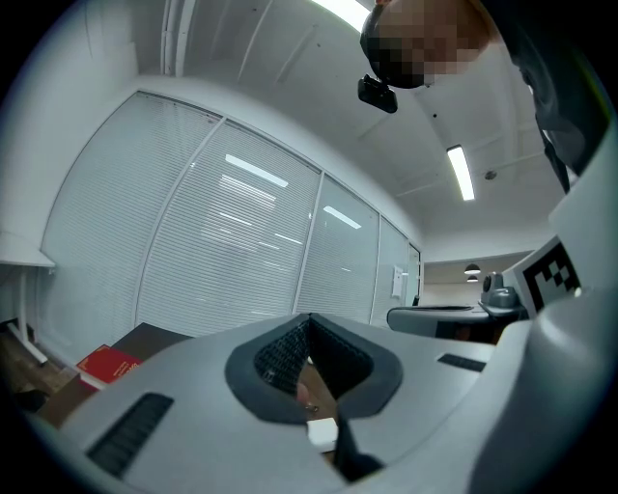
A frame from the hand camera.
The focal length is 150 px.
Next, the distance between point (435,288) and point (339,133). In inches, please. 185.3 inches
How far from the camera would you say point (260,233) is in inches? 40.0 inches
Would you say point (229,266) or point (276,128) is farther from the camera? Point (276,128)
Give the 3D distance separating point (349,281) and point (260,233). In inches, please. 39.0 inches
How much is the distance from point (276,128) to point (216,135) in inches? 22.8 inches
Is it point (339,133) or point (216,135) that's farther from the camera? Point (339,133)
How far off is point (349,281) from whoever took this picture in inches? 56.9 inches
